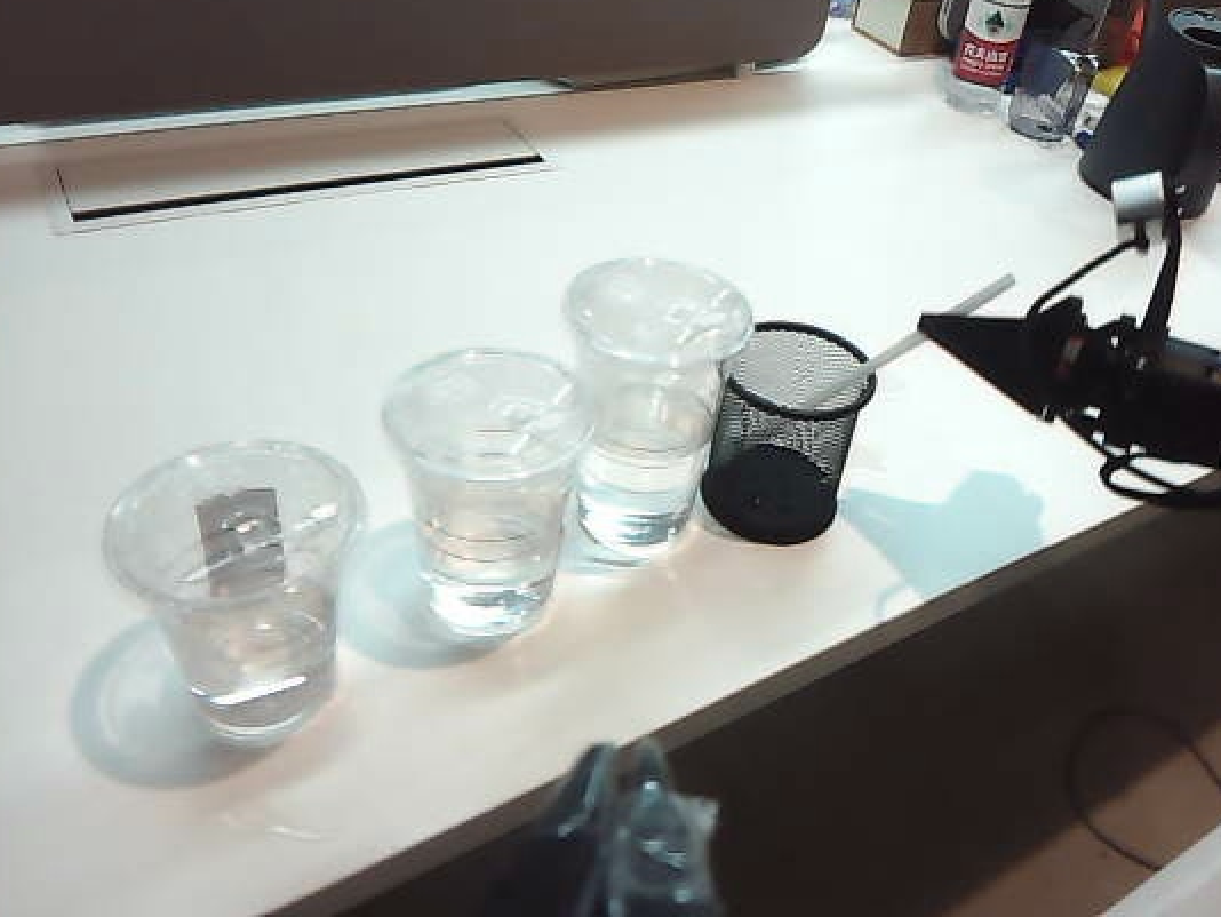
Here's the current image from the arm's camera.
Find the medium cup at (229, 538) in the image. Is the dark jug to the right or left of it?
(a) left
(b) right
b
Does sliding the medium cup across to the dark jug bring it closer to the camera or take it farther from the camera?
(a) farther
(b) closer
a
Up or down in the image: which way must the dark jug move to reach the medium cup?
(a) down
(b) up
a
